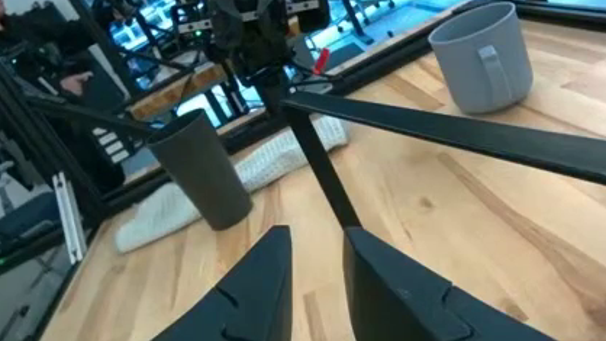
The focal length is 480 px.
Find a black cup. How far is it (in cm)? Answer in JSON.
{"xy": [187, 147], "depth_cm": 50.4}
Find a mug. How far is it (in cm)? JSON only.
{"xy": [477, 41], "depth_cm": 44.6}
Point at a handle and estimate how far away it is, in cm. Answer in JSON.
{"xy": [499, 84], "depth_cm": 45.9}
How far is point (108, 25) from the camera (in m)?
2.299
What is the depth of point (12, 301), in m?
0.793
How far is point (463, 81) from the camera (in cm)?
47.5
